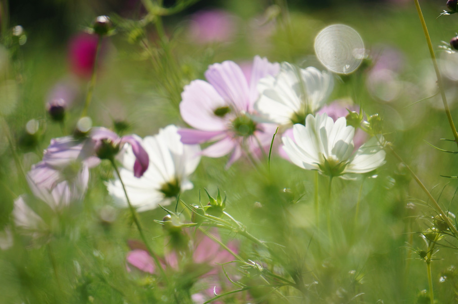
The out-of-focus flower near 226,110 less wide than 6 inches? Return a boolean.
true
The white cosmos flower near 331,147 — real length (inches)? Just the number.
2.4
